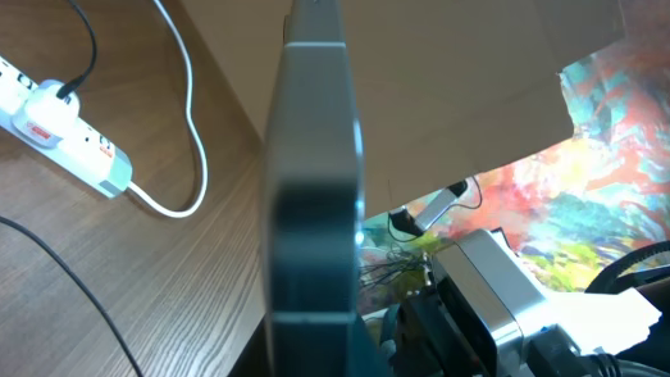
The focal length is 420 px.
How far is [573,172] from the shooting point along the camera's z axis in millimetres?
2461

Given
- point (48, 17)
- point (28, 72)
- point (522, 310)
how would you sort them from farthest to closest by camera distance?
point (48, 17) > point (28, 72) > point (522, 310)

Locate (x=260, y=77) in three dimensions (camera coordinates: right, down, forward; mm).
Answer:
(-172, -255, 942)

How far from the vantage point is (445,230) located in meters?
2.639

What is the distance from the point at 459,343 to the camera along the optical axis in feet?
0.634

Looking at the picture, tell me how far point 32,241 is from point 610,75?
2.659m

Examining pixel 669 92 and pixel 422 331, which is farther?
pixel 669 92

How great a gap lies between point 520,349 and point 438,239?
102.67 inches

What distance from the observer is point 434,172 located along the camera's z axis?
3.289 feet

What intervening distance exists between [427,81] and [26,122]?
747mm

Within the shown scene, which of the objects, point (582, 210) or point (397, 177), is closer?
point (397, 177)

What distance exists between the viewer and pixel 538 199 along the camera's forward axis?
2.528m

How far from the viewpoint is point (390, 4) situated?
0.852 m

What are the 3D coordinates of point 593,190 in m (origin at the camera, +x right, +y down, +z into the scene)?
(1.515, 0.010, 2.492)

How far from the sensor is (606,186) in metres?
2.481

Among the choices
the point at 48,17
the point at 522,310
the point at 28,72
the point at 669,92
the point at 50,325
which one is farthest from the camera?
the point at 669,92

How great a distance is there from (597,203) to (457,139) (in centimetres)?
201.8

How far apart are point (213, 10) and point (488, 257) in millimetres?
906

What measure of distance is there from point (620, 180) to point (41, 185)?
2829mm

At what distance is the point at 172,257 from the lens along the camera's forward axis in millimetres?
574

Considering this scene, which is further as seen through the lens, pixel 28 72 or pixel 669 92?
pixel 669 92

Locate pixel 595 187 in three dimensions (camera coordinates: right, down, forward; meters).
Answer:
(1.521, -0.005, 2.488)

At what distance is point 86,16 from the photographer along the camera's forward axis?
0.587 metres
